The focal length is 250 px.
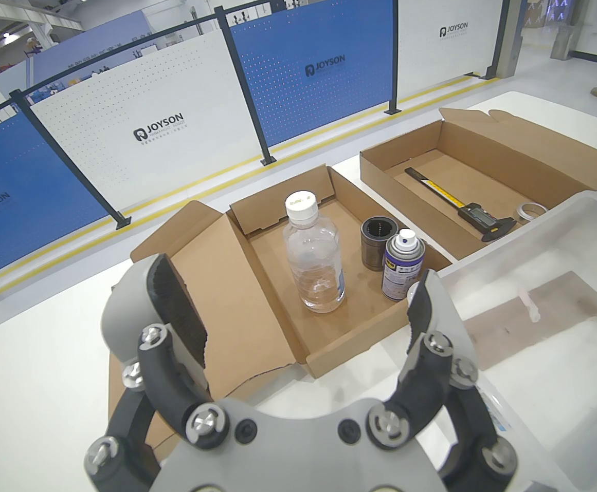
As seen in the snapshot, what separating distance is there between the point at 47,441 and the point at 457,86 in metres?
3.959

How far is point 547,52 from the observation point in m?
2.999

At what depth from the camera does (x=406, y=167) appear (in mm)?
546

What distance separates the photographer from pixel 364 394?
0.274 m

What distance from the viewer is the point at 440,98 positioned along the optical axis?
8.658ft

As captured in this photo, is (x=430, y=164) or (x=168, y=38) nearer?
(x=430, y=164)

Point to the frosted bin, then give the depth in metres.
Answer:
[518,243], 0.279 metres

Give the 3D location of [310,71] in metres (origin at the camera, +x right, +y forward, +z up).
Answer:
(0.103, 2.174, 1.529)

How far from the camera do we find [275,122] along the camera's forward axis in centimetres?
233.2

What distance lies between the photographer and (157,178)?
2220 mm

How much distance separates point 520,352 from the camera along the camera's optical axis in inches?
10.49

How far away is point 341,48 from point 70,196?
264.5 cm

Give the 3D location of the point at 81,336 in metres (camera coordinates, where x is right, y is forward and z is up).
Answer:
(-0.386, 0.409, -0.159)

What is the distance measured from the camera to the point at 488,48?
2669 millimetres

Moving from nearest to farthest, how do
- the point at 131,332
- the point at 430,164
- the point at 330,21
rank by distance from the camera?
the point at 131,332 < the point at 430,164 < the point at 330,21

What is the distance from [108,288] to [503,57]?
425.1cm

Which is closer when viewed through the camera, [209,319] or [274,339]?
[274,339]

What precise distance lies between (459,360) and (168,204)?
2584 millimetres
